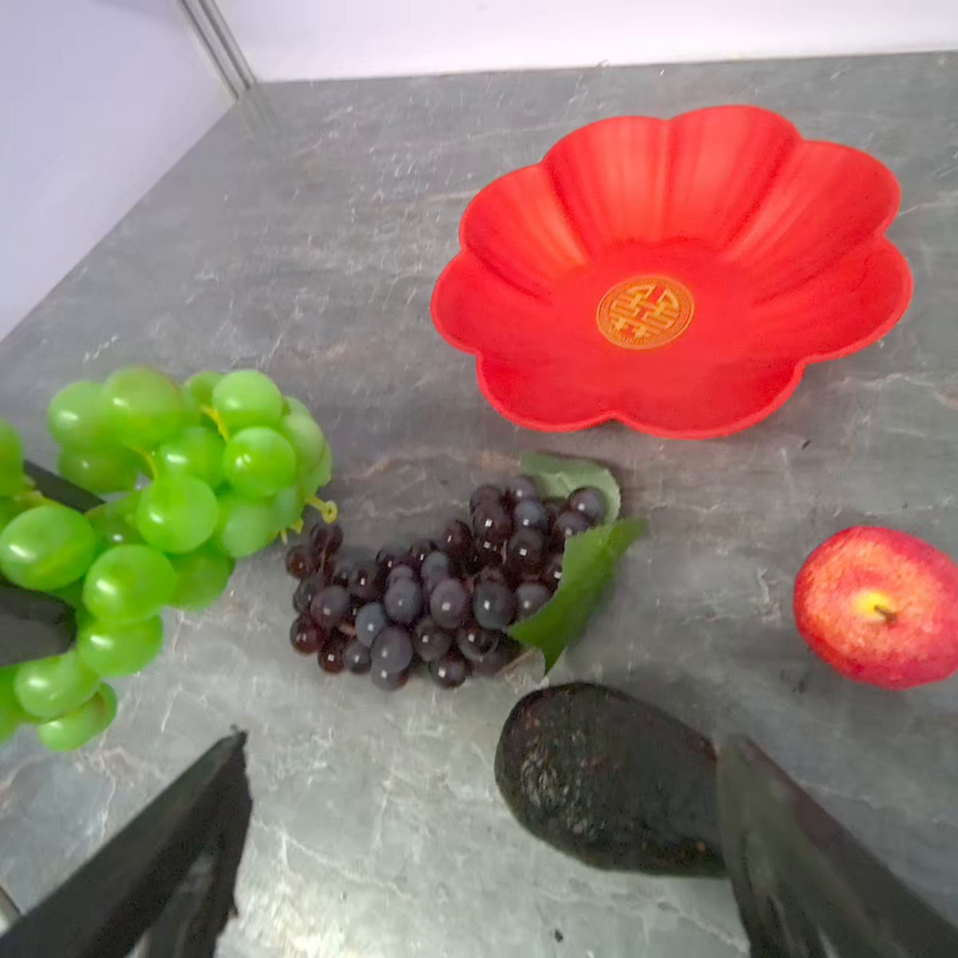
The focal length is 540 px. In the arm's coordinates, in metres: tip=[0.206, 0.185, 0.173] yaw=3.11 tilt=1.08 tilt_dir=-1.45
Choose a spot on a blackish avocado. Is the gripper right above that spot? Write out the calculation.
Blackish avocado: pixel (603, 769)
Where the gripper would land: (562, 804)
Gap right in the image ~ 0.015 m
Gap up in the image ~ 0.009 m
Image right, in the arm's axes = (cos(yaw), sin(yaw)) = (cos(3.11), sin(3.11)) = (-1.000, 0.032)
Image up, in the arm's axes = (-sin(yaw), cos(yaw)) = (-0.032, -1.000)
Move = gap right * image right + gap up * image up = 0.015 * (-1.000, 0.032) + 0.009 * (-0.032, -1.000) = (-0.015, -0.009) m
Goal = tip + move = (0.206, 0.185) + (-0.015, -0.009) = (0.191, 0.176) m
Length of the move = sqrt((-0.015)**2 + (-0.009)**2) = 0.017 m
Lined up (within 0.02 m)? 0.017 < 0.02, so yes
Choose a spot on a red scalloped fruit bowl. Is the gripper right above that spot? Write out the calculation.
Red scalloped fruit bowl: pixel (682, 261)
Where the gripper would land: (562, 804)
Gap right in the image ~ 0.100 m
Gap up in the image ~ 0.291 m
Image right, in the arm's axes = (cos(yaw), sin(yaw)) = (cos(3.11), sin(3.11)) = (-1.000, 0.032)
Image up, in the arm's axes = (-sin(yaw), cos(yaw)) = (-0.032, -1.000)
Move = gap right * image right + gap up * image up = 0.100 * (-1.000, 0.032) + 0.291 * (-0.032, -1.000) = (-0.109, -0.288) m
Goal = tip + move = (0.206, 0.185) + (-0.109, -0.288) = (0.097, -0.103) m
Length of the move = sqrt((-0.109)**2 + (-0.288)**2) = 0.308 m
Lined up (within 0.02 m)? 0.308 >= 0.02, so no
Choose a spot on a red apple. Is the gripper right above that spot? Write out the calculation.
Red apple: pixel (884, 600)
Where the gripper would land: (562, 804)
Gap right in the image ~ 0.119 m
Gap up in the image ~ 0.056 m
Image right, in the arm's axes = (cos(yaw), sin(yaw)) = (cos(3.11), sin(3.11)) = (-1.000, 0.032)
Image up, in the arm's axes = (-sin(yaw), cos(yaw)) = (-0.032, -1.000)
Move = gap right * image right + gap up * image up = 0.119 * (-1.000, 0.032) + 0.056 * (-0.032, -1.000) = (-0.121, -0.052) m
Goal = tip + move = (0.206, 0.185) + (-0.121, -0.052) = (0.085, 0.133) m
Length of the move = sqrt((-0.121)**2 + (-0.052)**2) = 0.132 m
Lined up (within 0.02 m)? 0.132 >= 0.02, so no
